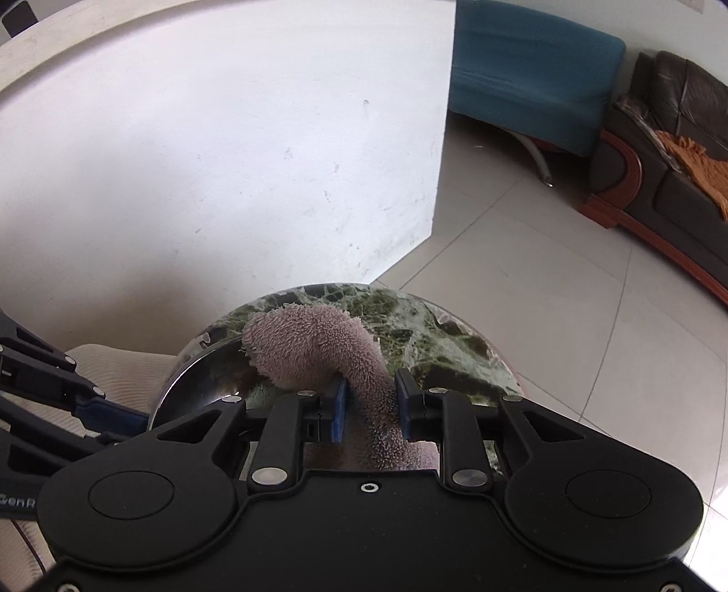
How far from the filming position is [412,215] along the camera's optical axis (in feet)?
3.07

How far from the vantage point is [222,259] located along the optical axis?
0.52 m

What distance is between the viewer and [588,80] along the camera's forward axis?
118.0cm

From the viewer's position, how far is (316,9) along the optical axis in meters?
0.36

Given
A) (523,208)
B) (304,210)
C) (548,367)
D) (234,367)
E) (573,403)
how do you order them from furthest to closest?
(523,208) > (548,367) > (573,403) > (304,210) > (234,367)

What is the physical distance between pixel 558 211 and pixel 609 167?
12.10 inches

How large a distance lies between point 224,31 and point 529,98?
1.39 metres

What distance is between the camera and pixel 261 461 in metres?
0.06

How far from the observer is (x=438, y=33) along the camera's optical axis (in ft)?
1.88

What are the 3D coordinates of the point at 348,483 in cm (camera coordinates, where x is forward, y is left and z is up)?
(5.5, 0.4, -3.4)

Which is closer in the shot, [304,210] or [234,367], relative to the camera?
[234,367]

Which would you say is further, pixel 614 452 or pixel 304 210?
pixel 304 210

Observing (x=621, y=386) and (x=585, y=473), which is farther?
(x=621, y=386)

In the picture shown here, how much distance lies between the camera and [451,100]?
145.6 cm

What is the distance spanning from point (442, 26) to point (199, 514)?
0.85m

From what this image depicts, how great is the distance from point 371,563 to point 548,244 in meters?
1.25

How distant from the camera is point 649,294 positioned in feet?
3.04

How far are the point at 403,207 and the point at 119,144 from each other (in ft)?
2.31

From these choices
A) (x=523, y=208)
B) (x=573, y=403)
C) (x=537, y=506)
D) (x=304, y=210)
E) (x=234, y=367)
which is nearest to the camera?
(x=537, y=506)

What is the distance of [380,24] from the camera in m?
0.46

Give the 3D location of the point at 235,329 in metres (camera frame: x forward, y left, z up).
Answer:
(0.252, 0.105, -0.024)

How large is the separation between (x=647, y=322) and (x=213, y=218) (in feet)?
4.07

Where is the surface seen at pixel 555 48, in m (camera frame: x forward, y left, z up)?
(1.192, -0.956, 1.287)
